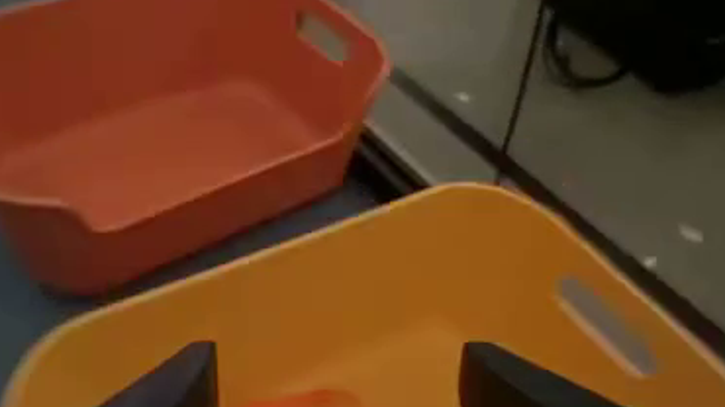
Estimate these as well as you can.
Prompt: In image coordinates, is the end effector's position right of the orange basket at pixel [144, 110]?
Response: Yes.

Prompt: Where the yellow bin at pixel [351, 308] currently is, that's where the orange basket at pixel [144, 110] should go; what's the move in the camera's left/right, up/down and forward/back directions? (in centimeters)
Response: Right 11.2 centimetres, then down 11.0 centimetres, then back 12.7 centimetres.

